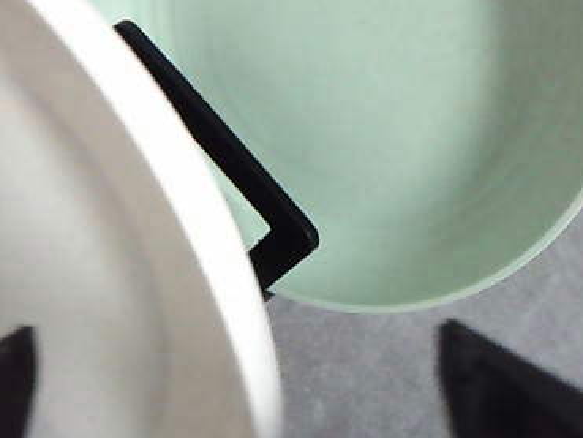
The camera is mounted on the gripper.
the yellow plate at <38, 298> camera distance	156 mm
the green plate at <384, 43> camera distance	245 mm
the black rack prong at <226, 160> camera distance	252 mm
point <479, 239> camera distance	243 mm
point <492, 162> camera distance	237 mm
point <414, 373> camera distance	331 mm
